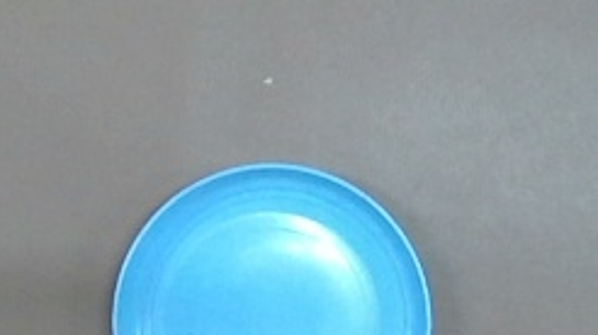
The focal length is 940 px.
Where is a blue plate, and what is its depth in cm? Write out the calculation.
Location: (273, 304)
Opposite edges: (113, 322), (429, 322)
Size in the image = 429 - 113 = 316 px
Physical size ~ 19.6 cm
Depth = focal length * physical size / size in the image = 940 * 19.6 / 316 = 58.3 cm
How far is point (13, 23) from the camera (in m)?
0.596
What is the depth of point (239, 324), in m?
0.597
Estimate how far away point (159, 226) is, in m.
0.582
